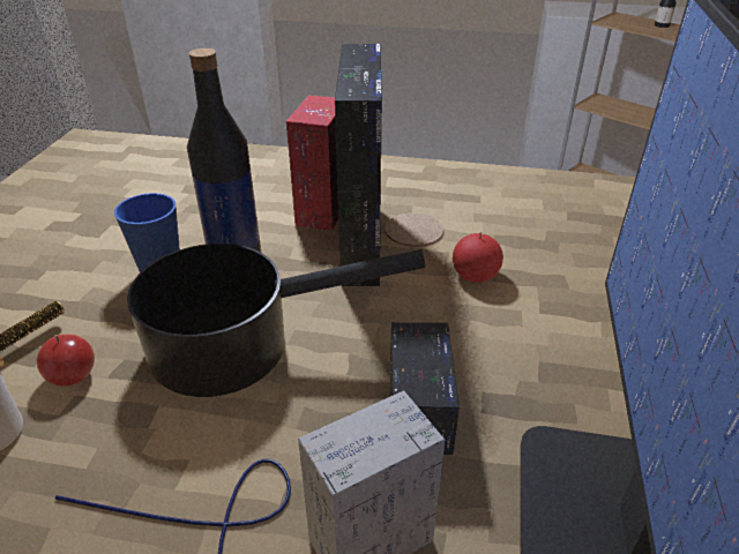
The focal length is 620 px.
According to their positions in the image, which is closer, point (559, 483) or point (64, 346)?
point (559, 483)

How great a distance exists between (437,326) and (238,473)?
257 mm

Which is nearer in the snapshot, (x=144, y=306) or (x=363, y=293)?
(x=144, y=306)

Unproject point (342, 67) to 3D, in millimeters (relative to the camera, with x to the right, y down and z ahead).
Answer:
(-34, -264, 783)

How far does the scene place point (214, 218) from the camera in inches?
32.10

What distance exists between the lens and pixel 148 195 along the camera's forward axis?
847 mm

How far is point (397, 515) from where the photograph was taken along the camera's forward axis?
502 mm

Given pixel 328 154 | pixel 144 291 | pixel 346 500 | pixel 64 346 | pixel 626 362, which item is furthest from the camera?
pixel 328 154

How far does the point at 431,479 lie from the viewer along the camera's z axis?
0.499 meters

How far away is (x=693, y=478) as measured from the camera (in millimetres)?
395

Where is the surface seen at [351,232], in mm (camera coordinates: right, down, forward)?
(-23, -57, 804)

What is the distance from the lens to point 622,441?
63.9cm

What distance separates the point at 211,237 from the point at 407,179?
1.318ft

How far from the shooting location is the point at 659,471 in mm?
457

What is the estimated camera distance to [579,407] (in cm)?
68.7

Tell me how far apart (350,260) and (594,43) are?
1.864 m

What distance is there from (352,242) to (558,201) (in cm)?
41.5
